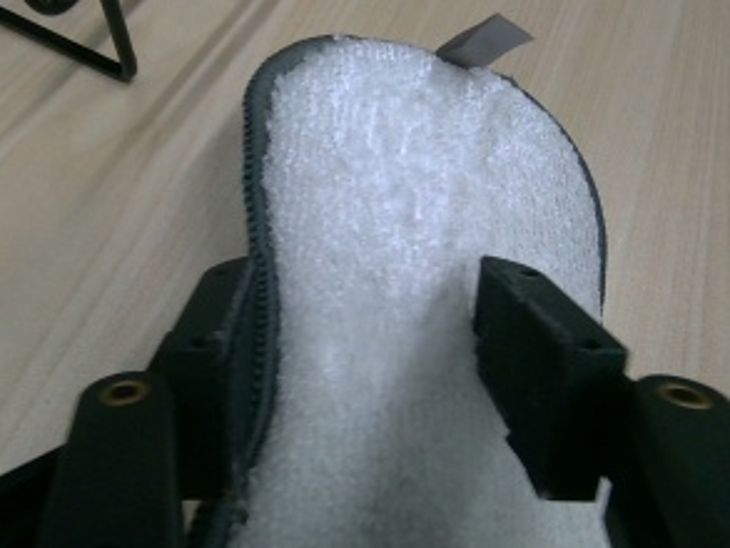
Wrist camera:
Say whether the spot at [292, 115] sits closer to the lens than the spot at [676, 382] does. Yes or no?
no
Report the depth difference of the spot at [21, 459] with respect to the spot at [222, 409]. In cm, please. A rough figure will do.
It's 4 centimeters deeper.
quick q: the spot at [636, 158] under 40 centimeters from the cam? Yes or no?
yes
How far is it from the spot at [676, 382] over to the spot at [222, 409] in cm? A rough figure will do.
~6 centimeters
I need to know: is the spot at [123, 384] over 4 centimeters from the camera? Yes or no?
yes
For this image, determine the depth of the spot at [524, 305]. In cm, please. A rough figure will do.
Estimated at 8 centimeters.
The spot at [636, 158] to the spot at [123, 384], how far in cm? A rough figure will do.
Straight line: 16 centimeters.
